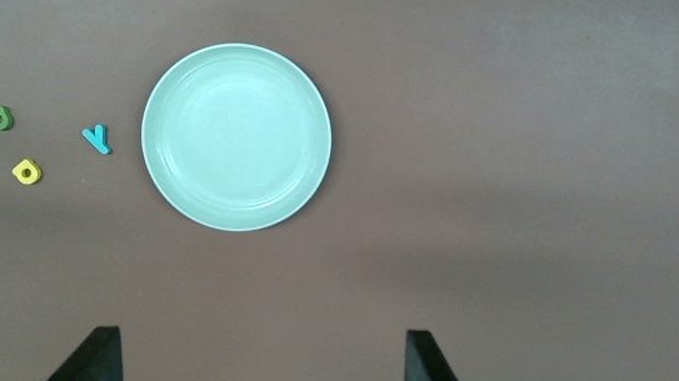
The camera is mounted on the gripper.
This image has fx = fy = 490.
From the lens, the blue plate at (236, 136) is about 52.6 cm away.
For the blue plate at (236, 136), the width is 19.9 cm.
